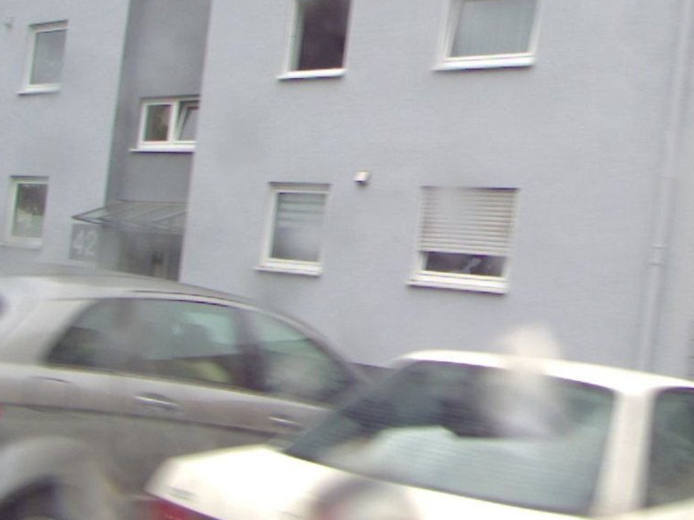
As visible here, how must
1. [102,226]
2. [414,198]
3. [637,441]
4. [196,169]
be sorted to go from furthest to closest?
[102,226] → [196,169] → [414,198] → [637,441]

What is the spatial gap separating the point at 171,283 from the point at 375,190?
455 cm

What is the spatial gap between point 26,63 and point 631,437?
672 inches

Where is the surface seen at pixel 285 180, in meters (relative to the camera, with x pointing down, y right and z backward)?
(-1.09, -0.85, -13.45)

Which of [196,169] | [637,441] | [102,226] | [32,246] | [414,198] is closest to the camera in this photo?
[637,441]

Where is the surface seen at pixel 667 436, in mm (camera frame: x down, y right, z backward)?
(590, 1117, -2981)

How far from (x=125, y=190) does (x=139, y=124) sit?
44.3 inches

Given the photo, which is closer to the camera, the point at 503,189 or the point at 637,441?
the point at 637,441

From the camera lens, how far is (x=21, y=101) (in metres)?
17.9

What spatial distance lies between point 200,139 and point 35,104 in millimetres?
4571

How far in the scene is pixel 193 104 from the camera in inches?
687

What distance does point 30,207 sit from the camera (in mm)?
18281

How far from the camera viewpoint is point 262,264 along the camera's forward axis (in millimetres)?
13597

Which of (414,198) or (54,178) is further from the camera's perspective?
(54,178)

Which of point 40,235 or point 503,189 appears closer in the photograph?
point 503,189

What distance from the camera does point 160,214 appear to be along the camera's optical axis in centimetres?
1558

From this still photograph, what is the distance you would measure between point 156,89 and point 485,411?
12.9m

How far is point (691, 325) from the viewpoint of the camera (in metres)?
9.91

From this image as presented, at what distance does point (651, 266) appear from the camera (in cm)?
977

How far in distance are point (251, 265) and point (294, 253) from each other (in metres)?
0.73

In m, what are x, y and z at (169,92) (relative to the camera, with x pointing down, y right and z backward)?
(-2.65, -2.89, -15.82)

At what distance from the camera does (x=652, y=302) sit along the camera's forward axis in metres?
9.61

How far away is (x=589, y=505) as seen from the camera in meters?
5.00
